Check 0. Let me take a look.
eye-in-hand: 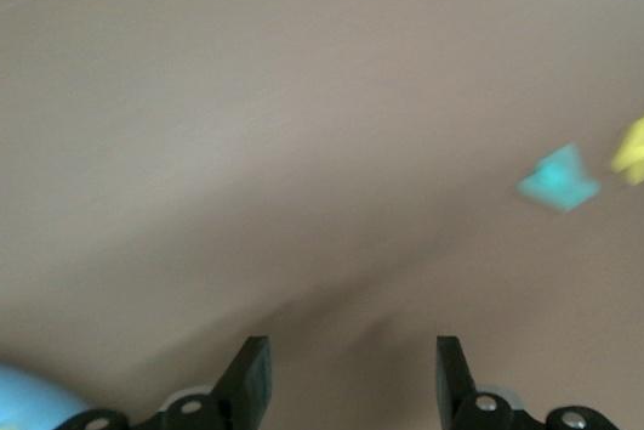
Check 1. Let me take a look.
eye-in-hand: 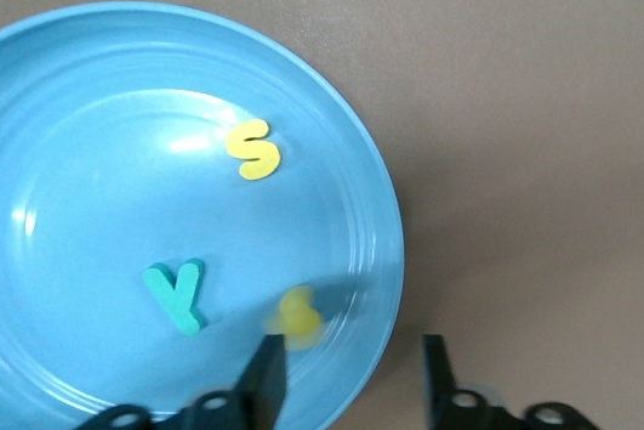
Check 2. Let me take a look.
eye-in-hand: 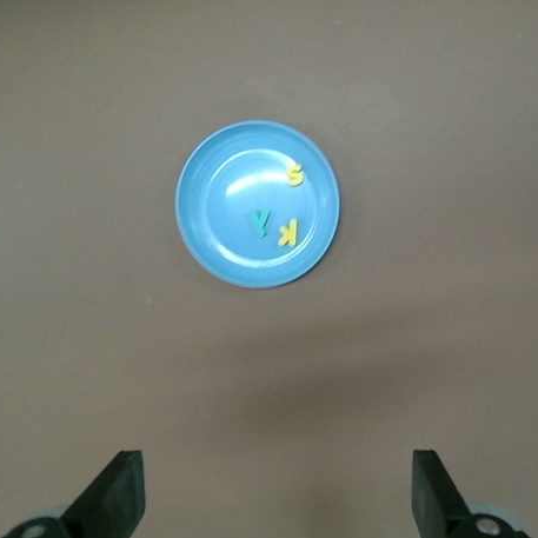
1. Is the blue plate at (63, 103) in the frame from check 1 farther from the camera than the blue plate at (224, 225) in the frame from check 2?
no
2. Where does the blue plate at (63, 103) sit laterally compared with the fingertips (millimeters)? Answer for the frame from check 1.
left 116
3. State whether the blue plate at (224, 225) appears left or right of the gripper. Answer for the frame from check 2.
left
